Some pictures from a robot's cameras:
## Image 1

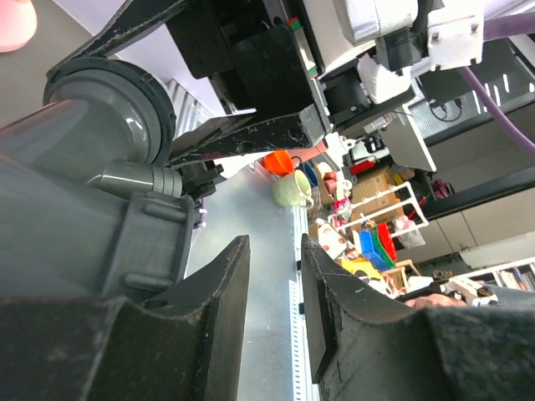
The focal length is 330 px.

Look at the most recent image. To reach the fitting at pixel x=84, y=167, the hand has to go left.
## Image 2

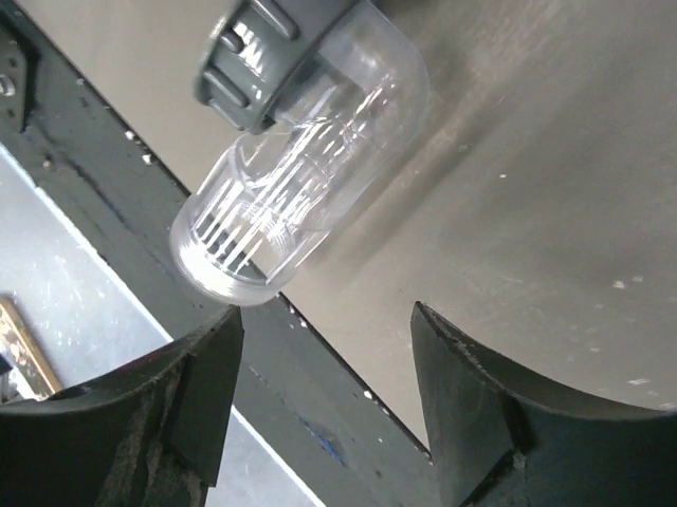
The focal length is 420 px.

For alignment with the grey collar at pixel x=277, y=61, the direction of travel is left.
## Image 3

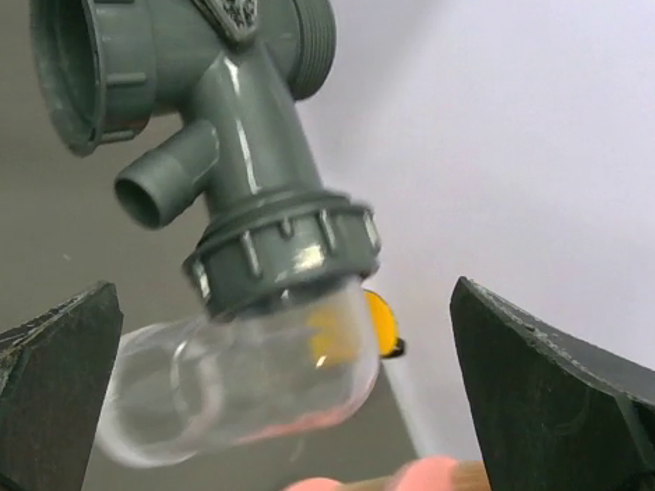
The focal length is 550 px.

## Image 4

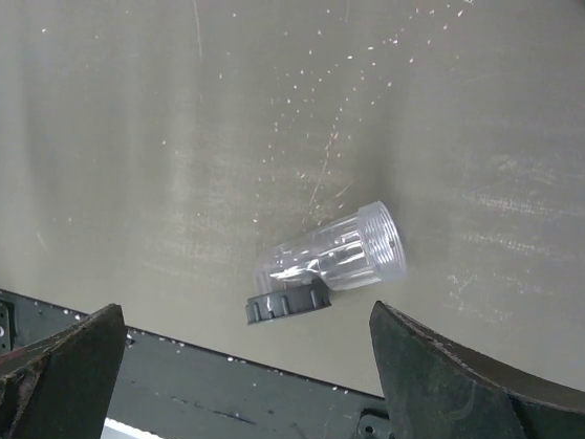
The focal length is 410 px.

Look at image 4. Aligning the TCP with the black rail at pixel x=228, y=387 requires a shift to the left.
